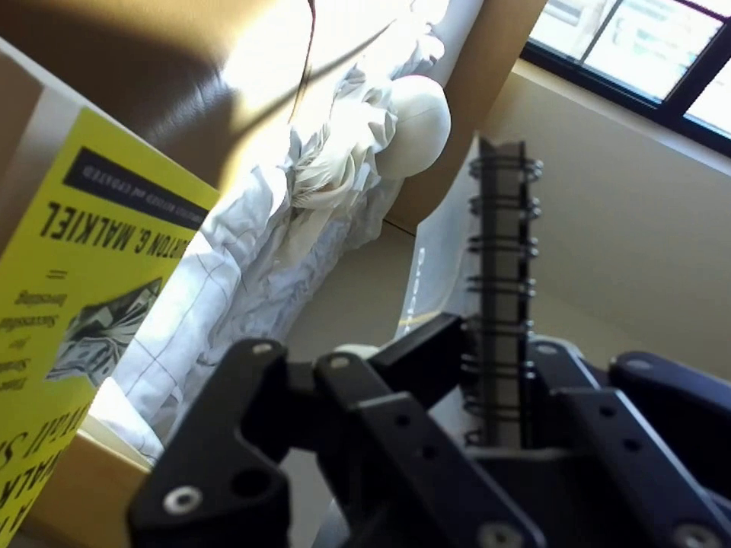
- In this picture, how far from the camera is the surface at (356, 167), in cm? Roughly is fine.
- Approx. 105 centimetres.
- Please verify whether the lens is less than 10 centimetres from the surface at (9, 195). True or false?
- False.
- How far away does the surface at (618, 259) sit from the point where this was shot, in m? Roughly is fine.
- Approx. 2.37 metres.
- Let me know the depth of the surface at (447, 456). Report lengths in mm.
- Approx. 86 millimetres.
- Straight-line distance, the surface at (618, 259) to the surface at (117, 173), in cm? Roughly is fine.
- Approx. 248 centimetres.
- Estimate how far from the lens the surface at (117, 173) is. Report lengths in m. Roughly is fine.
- Approx. 0.17 metres.
